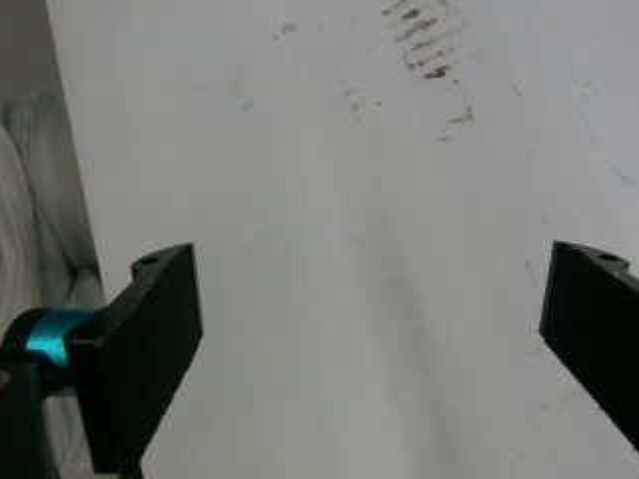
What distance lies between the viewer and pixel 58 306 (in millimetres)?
420

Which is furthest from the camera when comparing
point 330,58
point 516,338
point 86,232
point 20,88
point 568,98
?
point 20,88

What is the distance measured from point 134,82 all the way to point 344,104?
0.147m

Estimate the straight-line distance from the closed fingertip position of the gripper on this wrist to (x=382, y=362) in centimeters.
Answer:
13.8

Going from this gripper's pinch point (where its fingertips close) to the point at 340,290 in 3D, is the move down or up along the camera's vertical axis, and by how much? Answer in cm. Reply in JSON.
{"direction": "down", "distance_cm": 2.2}

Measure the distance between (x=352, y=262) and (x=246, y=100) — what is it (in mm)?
126

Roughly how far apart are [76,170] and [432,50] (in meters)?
0.360

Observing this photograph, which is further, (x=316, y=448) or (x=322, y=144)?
(x=322, y=144)

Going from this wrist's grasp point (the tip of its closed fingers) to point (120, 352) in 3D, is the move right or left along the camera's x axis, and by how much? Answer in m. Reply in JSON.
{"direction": "left", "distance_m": 0.042}

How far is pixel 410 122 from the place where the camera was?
25.9 cm

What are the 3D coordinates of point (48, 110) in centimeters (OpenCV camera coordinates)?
(-28.8, -13.7, 46.2)

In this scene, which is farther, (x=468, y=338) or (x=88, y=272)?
(x=88, y=272)

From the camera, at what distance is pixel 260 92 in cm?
28.0

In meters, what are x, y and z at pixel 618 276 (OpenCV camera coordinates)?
(0.054, 0.007, 0.078)

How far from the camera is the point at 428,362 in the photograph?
23.0 cm

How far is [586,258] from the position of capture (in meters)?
0.086

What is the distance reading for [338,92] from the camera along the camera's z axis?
0.888ft

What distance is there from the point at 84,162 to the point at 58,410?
22.2 centimetres

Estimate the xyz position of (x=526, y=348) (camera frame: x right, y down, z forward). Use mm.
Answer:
(108, 57, 224)

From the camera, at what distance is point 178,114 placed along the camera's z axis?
0.939 feet

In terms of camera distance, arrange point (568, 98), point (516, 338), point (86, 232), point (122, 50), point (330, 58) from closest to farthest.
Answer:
point (516, 338) → point (568, 98) → point (330, 58) → point (122, 50) → point (86, 232)

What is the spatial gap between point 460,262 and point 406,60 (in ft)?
0.424

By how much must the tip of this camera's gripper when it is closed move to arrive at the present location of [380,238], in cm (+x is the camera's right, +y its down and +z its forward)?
(2.5, -0.7, 13.5)

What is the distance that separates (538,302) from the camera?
0.745 feet

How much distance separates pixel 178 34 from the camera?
11.80 inches

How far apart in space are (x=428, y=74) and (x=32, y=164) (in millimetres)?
389

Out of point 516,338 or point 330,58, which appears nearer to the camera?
point 516,338
